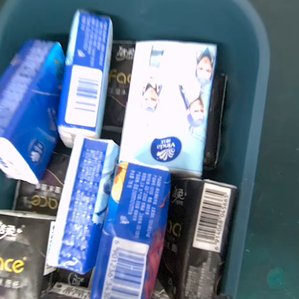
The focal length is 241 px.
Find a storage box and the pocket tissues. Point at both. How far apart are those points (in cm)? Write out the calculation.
Storage box: at (258, 114), depth: about 12.9 cm
Pocket tissues: at (168, 104), depth: about 14.8 cm
Offset in the image plane: about 4.6 cm
Depth offset = 14.8 - 12.9 = 1.9 cm
Distance = sqrt(offset in the image plane^2 + depth offset^2) = sqrt(4.6^2 + 1.9^2) = 5.0 cm
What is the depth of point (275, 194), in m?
0.18
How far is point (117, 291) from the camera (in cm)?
12.4
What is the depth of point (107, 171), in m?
0.15
